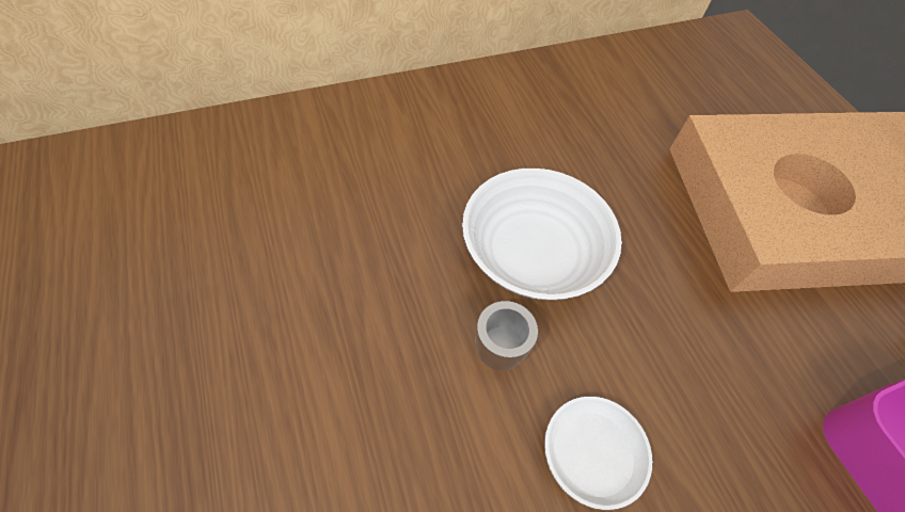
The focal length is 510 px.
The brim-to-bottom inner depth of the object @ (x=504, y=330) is 0.02 m.
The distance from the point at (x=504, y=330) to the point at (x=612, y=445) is 0.08 m.
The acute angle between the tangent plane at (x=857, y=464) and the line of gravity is 0 deg.
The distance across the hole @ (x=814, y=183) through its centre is 0.05 m.
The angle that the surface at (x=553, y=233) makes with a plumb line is 90 deg.
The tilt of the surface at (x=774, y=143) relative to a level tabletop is 0 deg.
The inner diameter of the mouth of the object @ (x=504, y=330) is 0.02 m.
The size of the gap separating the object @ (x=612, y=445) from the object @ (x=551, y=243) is 0.05 m.
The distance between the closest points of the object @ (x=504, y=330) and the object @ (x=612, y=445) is 0.03 m.
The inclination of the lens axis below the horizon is 58 deg.
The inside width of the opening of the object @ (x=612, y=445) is 0.05 m.
